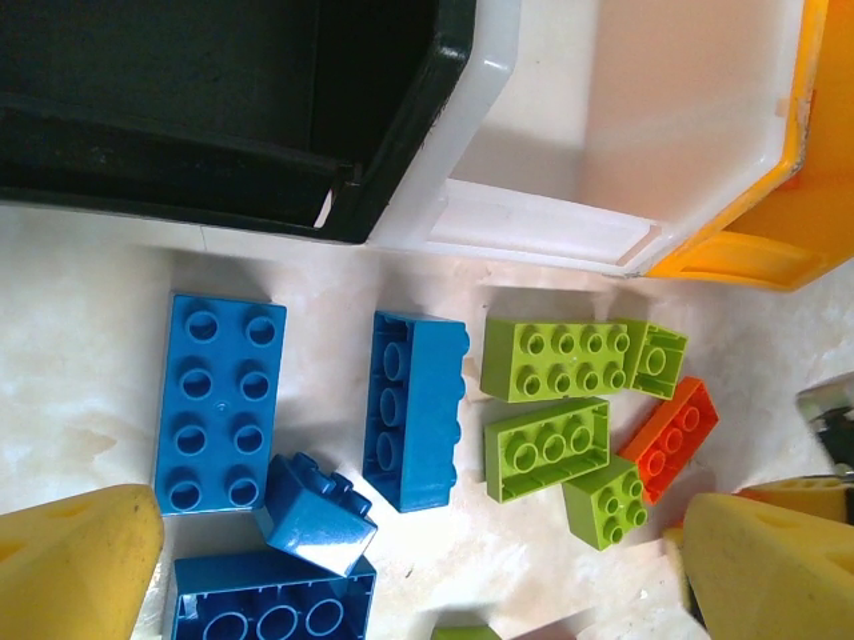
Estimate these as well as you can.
Which vertical rule-of-thirds line is the blue lego at pixel (262, 594) farther from: right or left?
=> right
If this photo were rotated a quarter turn clockwise, which part would the blue lego at pixel (262, 594) end up in, top or bottom?
=> top
